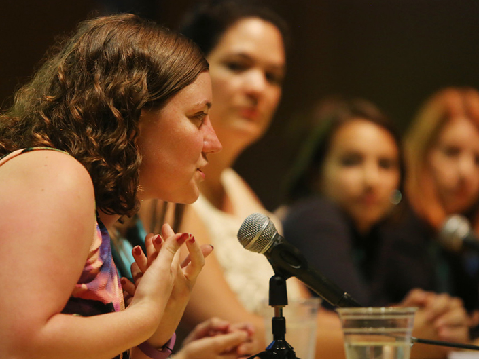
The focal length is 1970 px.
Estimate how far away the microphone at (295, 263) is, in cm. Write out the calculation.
Opposite edges: (246, 217), (339, 307)
Actual size across the view ≈ 15.4 cm
Size in the image = √((339 - 246)² + (307 - 217)²) = 129 px
Depth = focal length · actual size / size in the image = 1970 · 15.4 / 129 = 235.2 cm
